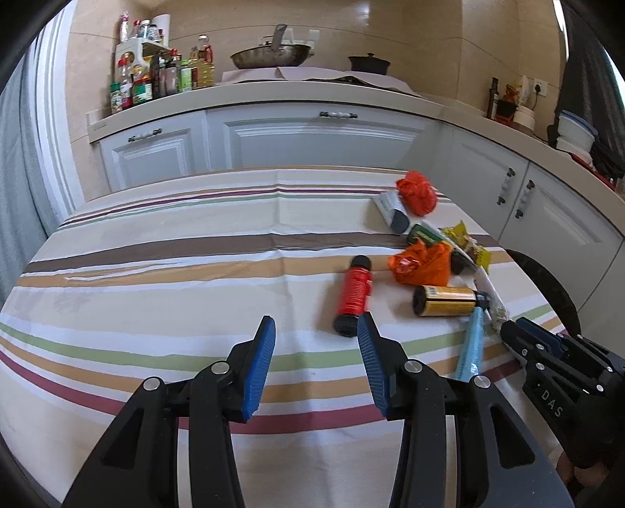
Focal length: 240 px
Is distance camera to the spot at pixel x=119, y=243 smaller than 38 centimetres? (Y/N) Y
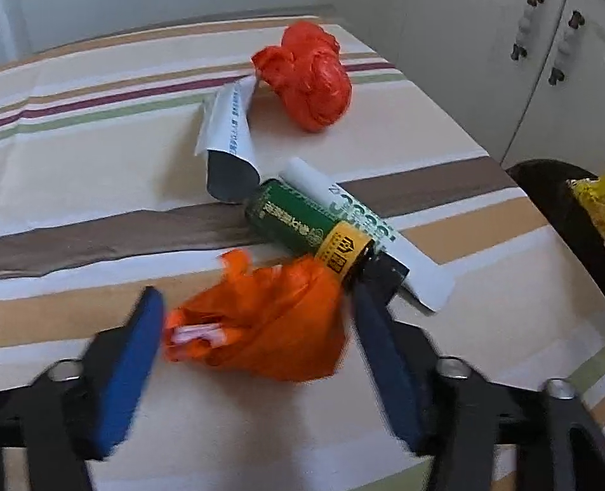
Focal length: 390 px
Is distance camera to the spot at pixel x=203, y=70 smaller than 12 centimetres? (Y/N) N
